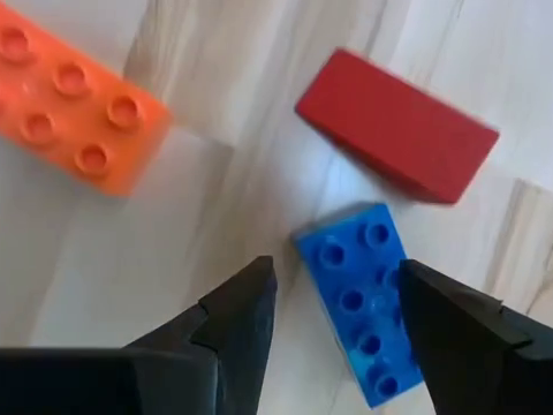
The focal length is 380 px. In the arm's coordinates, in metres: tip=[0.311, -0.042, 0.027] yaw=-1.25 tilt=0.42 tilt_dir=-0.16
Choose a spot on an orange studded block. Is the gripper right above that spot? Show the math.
Orange studded block: at (13, 76)
Spot straight below the gripper: (330, 267)
Offset right in the picture ≈ -0.092 m
Offset up in the picture ≈ 0.056 m
Picture right, in the arm's axes = (cos(yaw), sin(yaw)) = (cos(-1.25), sin(-1.25)) = (0.315, -0.949)
Picture up, in the arm's axes = (-sin(yaw), cos(yaw)) = (0.949, 0.315)
Move = offset right × picture right + offset up × picture up = -0.092 × (0.315, -0.949) + 0.056 × (0.949, 0.315) = (0.024, 0.105) m
New position = tip + move = (0.311, -0.042) + (0.024, 0.105) = (0.335, 0.063) m
Distance to move = √(0.024² + 0.105²) = 0.108 m
Lined up (within 0.02 m)? 0.108 ≥ 0.02, so no
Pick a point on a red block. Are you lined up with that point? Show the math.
Red block: at (411, 137)
Spot straight below the gripper: (330, 267)
Offset right in the picture ≈ 0.030 m
Offset up in the picture ≈ 0.045 m
Picture right, in the arm's axes = (cos(yaw), sin(yaw)) = (cos(-1.25), sin(-1.25)) = (0.315, -0.949)
Picture up, in the arm's axes = (-sin(yaw), cos(yaw)) = (0.949, 0.315)
Move = offset right × picture right + offset up × picture up = 0.030 × (0.315, -0.949) + 0.045 × (0.949, 0.315) = (0.052, -0.014) m
New position = tip + move = (0.311, -0.042) + (0.052, -0.014) = (0.363, -0.056) m
Distance to move = √(0.052² + (-0.014)²) = 0.054 m
Lined up (within 0.02 m)? 0.054 ≥ 0.02, so no
